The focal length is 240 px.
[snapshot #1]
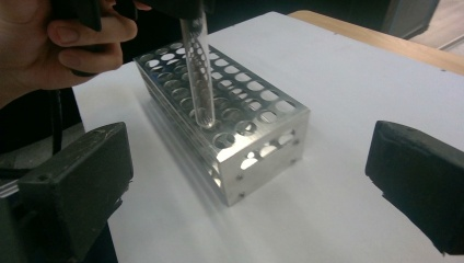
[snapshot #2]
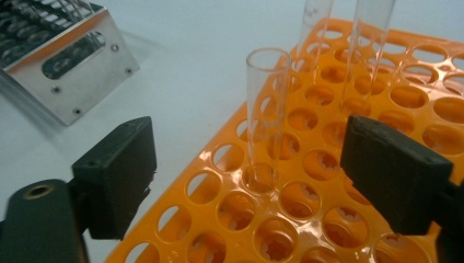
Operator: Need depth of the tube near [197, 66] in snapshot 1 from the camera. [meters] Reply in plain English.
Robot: The image puts the tube near [197, 66] in snapshot 1 at a depth of 0.138m.
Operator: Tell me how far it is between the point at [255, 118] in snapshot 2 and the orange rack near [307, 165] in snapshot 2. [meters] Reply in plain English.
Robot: The real-world distance between the point at [255, 118] in snapshot 2 and the orange rack near [307, 165] in snapshot 2 is approximately 0.049m.
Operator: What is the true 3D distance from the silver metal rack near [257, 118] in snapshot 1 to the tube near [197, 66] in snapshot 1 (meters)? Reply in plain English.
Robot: The vector from the silver metal rack near [257, 118] in snapshot 1 to the tube near [197, 66] in snapshot 1 has a length of 0.098m.
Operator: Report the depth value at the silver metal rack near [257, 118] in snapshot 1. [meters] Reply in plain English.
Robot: The distance from the camera to the silver metal rack near [257, 118] in snapshot 1 is 0.222m.
